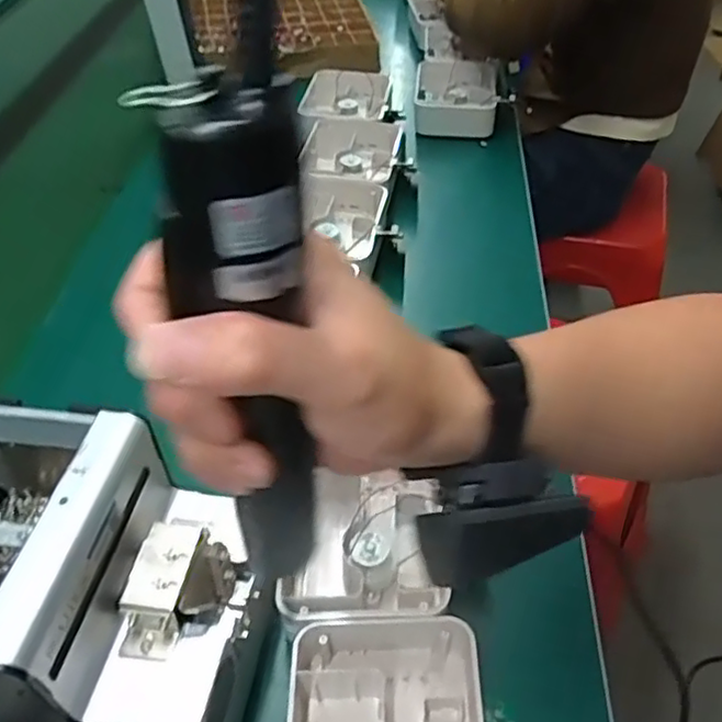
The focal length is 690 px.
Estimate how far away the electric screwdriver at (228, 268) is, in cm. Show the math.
Edge pixels: (195, 76), (311, 556)
Actual size parallel to the image plane ≈ 17.4 cm
Apparent size = √((311 − 195)² + (556 − 76)²) = 494 px
Depth = focal length × actual size ÷ apparent size = 690 × 17.4 ÷ 494 = 24.3 cm
